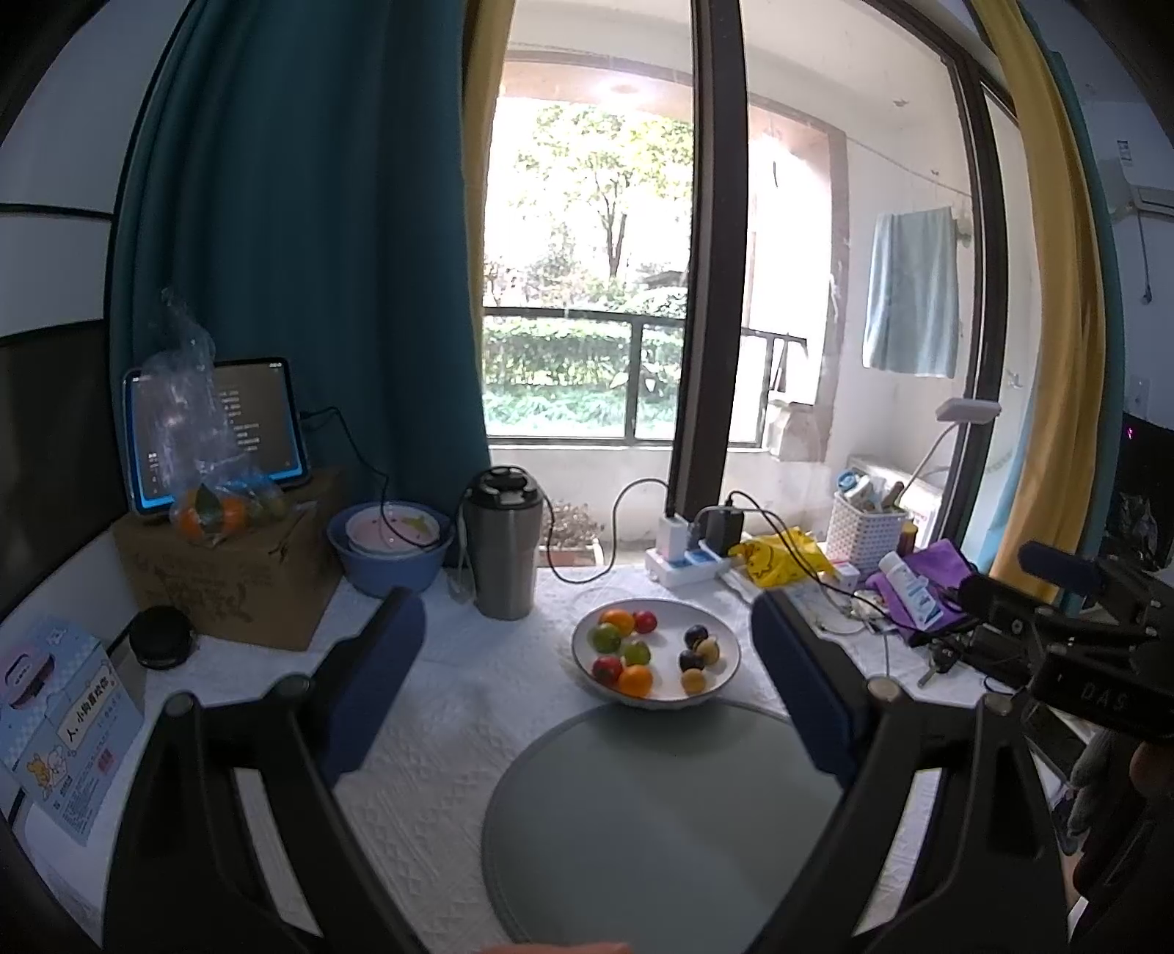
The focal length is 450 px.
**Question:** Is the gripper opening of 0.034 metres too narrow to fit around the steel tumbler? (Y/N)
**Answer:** Y

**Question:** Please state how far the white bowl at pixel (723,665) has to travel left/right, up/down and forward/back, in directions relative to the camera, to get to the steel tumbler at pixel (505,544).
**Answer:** Left 0.232 metres, then up 0.126 metres, then forward 0.049 metres

